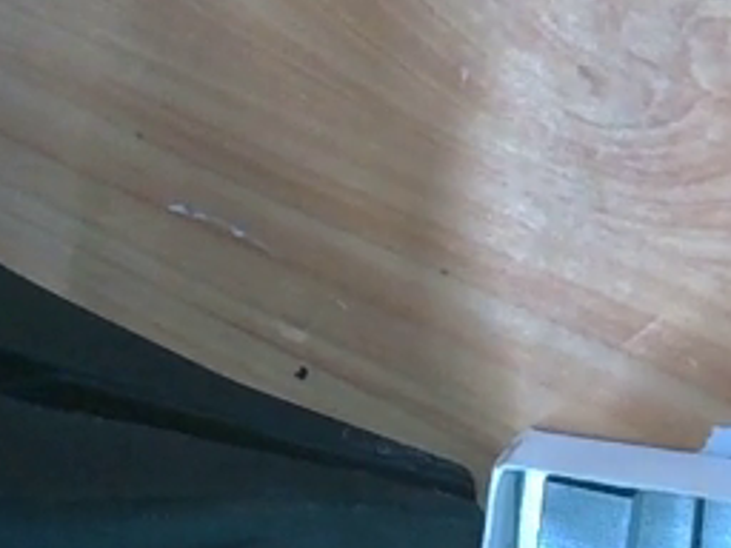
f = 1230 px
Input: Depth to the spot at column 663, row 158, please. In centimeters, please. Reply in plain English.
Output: 15.9 centimeters from the camera.
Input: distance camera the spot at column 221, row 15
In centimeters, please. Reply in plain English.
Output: Approximately 18.2 centimeters.
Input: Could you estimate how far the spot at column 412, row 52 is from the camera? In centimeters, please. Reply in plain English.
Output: Somewhere near 17.1 centimeters.
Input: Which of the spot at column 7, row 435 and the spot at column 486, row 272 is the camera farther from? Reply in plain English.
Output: The spot at column 486, row 272, it's more distant.
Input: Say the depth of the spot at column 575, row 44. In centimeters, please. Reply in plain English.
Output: That's 16.1 centimeters.
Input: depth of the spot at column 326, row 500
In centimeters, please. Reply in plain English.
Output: Estimated at 15.3 centimeters.
